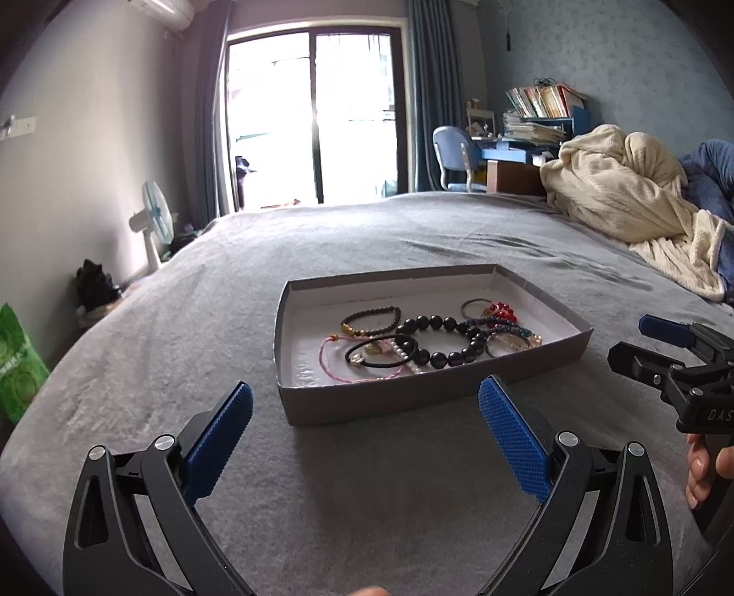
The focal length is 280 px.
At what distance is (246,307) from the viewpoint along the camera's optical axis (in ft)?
1.12

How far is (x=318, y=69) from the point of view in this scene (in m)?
2.04

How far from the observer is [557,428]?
0.530 ft

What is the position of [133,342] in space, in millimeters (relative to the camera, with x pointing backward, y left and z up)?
(-256, 286, -48)

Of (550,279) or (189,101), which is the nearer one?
(550,279)

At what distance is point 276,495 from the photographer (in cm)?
12.9

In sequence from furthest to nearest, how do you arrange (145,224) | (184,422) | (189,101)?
(189,101) > (145,224) > (184,422)

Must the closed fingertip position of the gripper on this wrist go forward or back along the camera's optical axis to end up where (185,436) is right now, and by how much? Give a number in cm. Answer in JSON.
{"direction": "back", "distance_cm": 6.4}

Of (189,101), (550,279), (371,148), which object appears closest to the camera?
(550,279)

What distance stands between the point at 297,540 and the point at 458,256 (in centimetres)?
50.4

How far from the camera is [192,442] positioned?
0.210 ft

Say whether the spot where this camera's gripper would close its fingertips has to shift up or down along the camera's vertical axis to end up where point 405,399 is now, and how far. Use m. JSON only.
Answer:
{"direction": "down", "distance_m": 0.031}

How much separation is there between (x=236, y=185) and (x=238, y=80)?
3.977 ft

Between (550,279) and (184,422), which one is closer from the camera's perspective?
(184,422)

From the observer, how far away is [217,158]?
6.443 feet

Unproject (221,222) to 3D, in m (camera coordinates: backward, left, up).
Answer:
(-0.890, 0.524, 0.291)

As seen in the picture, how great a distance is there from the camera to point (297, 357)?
249 mm

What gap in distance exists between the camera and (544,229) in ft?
2.52

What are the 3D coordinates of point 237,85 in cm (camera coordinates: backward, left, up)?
(-202.8, 133.5, 223.8)

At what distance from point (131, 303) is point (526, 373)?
0.54 meters

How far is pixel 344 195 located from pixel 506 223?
2.18 meters

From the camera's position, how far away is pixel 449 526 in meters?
0.11

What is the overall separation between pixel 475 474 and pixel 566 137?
5.727 ft

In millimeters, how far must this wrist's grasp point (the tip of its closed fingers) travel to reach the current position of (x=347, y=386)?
42

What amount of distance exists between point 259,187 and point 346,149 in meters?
1.00

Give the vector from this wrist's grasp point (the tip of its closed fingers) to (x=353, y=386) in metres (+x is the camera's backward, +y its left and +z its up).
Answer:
(-0.037, 0.009, -0.016)

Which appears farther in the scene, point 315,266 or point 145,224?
point 145,224
